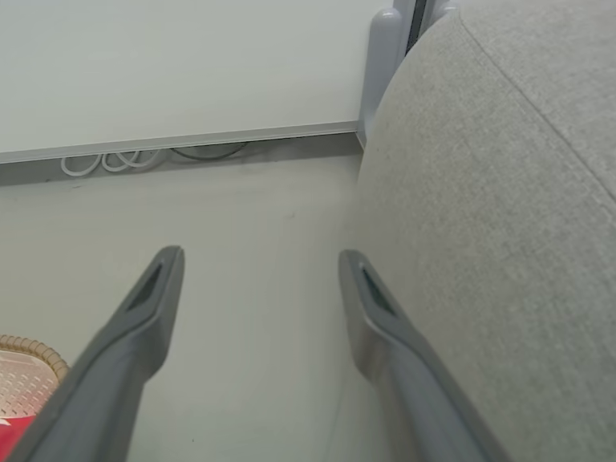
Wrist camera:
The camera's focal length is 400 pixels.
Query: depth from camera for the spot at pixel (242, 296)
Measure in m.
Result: Approx. 0.497 m
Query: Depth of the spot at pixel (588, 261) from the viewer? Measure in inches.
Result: Approx. 5.4 in
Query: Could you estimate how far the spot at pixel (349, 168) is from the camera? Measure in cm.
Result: Approx. 68.1 cm
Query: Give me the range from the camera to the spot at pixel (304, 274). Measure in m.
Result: Approx. 0.525 m
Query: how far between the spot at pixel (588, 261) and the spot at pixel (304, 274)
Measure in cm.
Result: Approx. 40.3 cm
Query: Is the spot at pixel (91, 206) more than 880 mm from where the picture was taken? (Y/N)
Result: N
